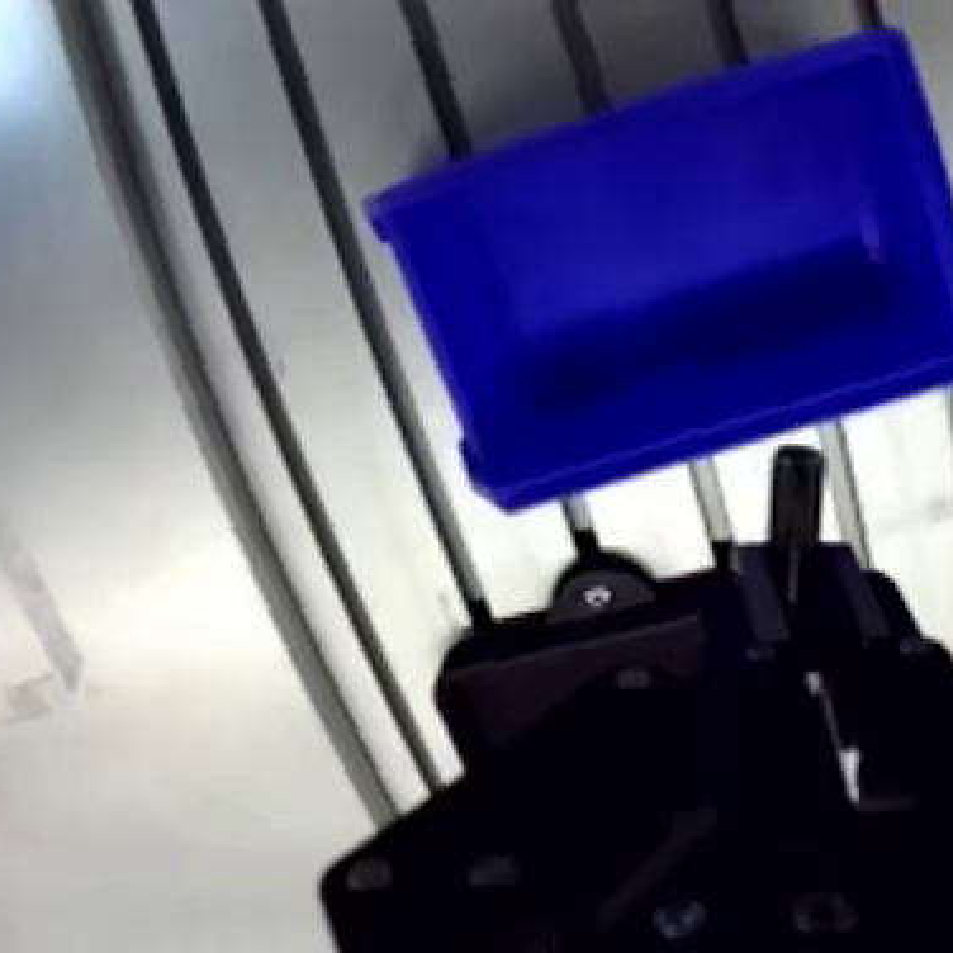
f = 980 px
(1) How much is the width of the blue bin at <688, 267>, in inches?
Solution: approx. 4.0 inches
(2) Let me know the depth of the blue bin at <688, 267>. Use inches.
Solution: approx. 13.1 inches
